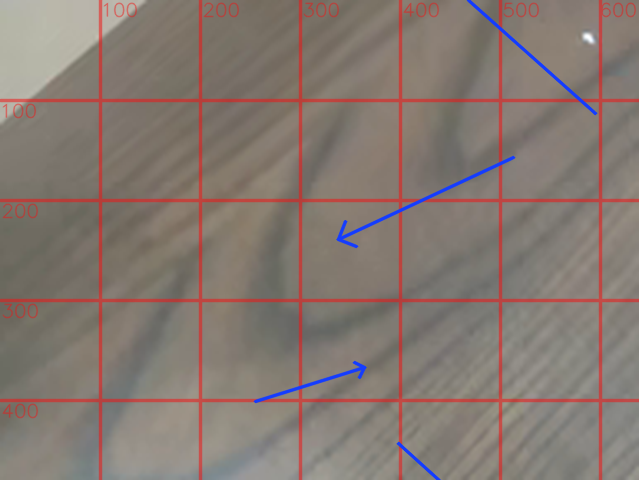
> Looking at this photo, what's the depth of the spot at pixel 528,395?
0.423 m
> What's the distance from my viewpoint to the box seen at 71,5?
0.369 m
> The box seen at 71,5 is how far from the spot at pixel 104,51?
0.058 m
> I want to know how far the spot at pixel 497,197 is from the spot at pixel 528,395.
0.079 m
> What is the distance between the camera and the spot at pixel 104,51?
0.427 m
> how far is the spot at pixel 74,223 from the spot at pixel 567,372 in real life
0.195 m
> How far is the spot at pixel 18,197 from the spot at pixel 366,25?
0.158 m
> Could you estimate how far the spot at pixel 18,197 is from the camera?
0.399 m
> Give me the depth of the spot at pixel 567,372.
0.429 m
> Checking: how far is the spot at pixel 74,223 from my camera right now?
0.401 m
